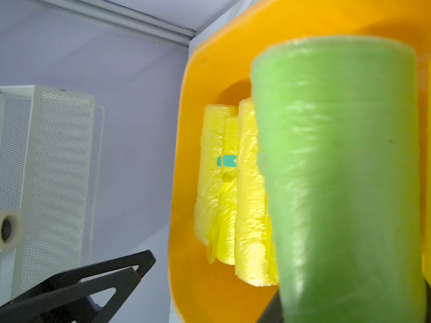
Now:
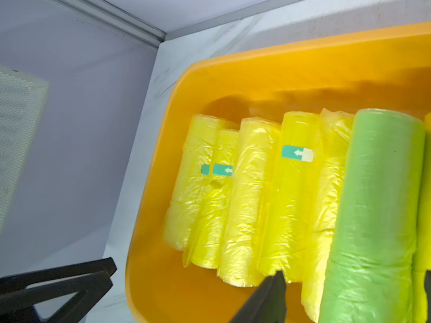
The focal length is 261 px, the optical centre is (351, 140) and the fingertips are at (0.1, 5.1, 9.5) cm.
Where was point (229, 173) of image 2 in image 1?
[235, 164]
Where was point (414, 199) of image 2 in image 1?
[415, 177]
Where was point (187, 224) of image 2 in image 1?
[210, 219]
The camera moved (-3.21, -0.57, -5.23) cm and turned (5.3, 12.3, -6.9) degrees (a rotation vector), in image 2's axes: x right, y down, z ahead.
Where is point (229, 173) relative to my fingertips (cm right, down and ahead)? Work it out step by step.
In image 1: (235, 164)
Lens distortion: small
Corrected for the turn = (235, 164) rotated by (-5.3, -12.3, 6.9) degrees = (154, 174)
Parallax in x = 154 − 229 = -75 px
Pixels from centre = 154 − 351 = -197 px
Depth = (focal length × move right − pixels from centre × move ahead) / parallax = (261 × (-3.21) − (-197) × (-5.23)) / (-75) = (-837.81 − 1030.31) / (-75) = -1868.12 / (-75) = 24.9 cm
Right of the camera ≈ -11.7 cm
Down from the camera ≈ 2.9 cm
Offset = (right, down, depth) − fingertips = (-11.7, 2.9, 24.9) − (0.1, 5.1, 9.5) = (-11.8, -2.2, 15.4) cm
Between the fingers? no
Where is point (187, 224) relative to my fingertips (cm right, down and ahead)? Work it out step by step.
In image 1: (210, 219)
Lens distortion: small
Corrected for the turn = (210, 219) rotated by (-5.3, -12.3, 6.9) degrees = (107, 237)
Parallax in x = 107 − 187 = -80 px
Pixels from centre = 107 − 351 = -244 px
Depth = (focal length × move right − pixels from centre × move ahead) / parallax = (261 × (-3.21) − (-244) × (-5.23)) / (-80) = (-837.81 − 1276.12) / (-80) = -2113.93 / (-80) = 26.4 cm
Right of the camera ≈ -16.6 cm
Down from the camera ≈ 7.9 cm
Offset = (right, down, depth) − fingertips = (-16.6, 7.9, 26.4) − (0.1, 5.1, 9.5) = (-16.7, 2.8, 16.9) cm
Between the fingers? no
